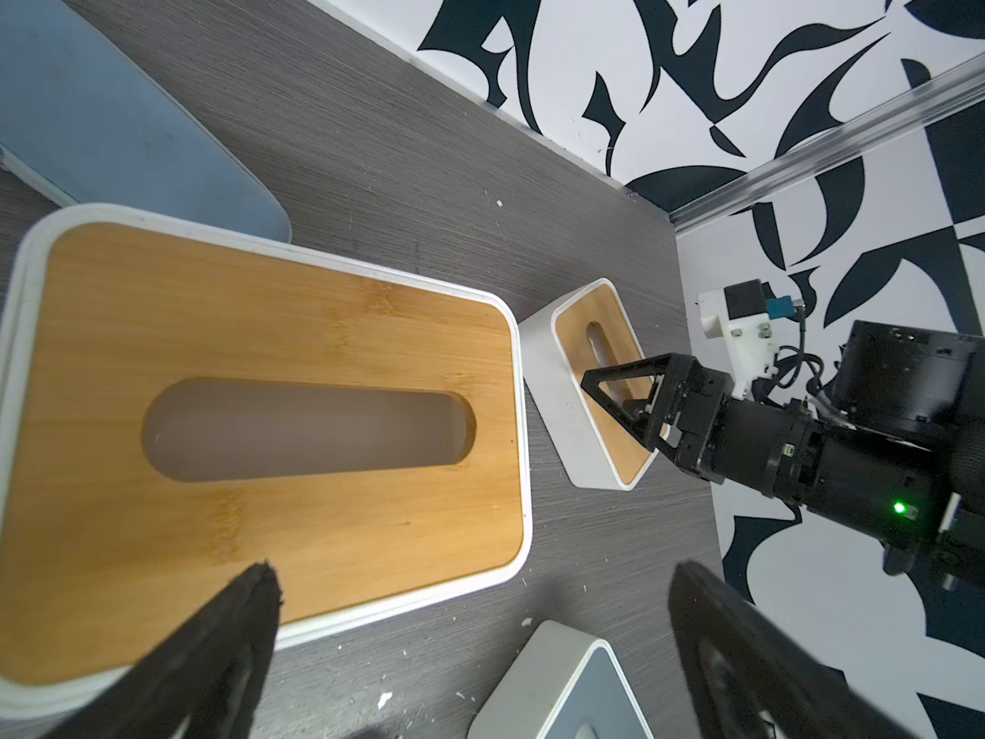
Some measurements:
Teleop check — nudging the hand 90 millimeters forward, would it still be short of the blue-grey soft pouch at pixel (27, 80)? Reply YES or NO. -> YES
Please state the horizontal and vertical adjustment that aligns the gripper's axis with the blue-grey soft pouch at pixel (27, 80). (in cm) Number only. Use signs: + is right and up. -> -21.8, 10.9
